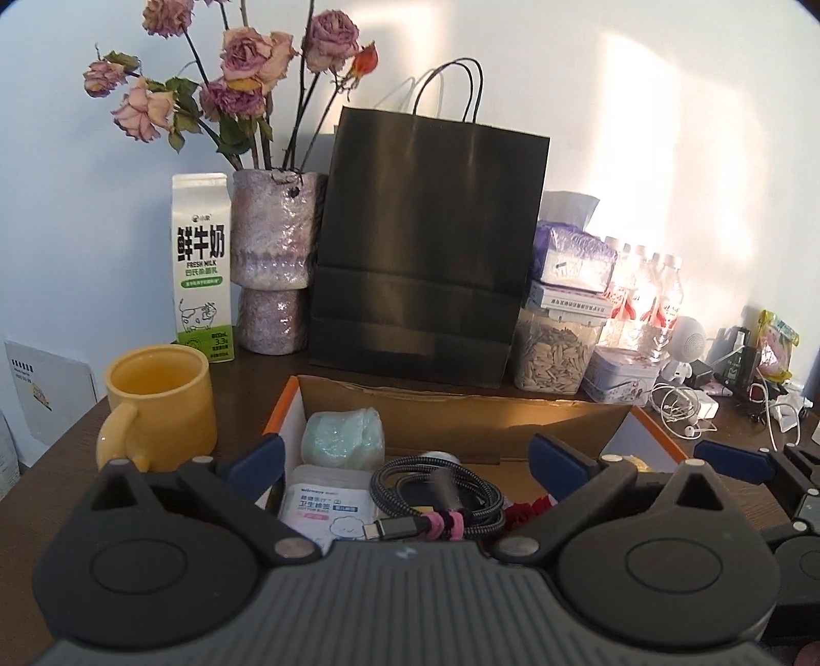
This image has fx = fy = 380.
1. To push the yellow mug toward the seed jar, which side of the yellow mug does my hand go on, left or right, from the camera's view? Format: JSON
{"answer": "left"}
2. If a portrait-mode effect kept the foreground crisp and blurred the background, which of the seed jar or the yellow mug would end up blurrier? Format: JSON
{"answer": "the seed jar"}
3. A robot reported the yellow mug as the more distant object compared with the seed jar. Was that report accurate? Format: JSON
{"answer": "no"}
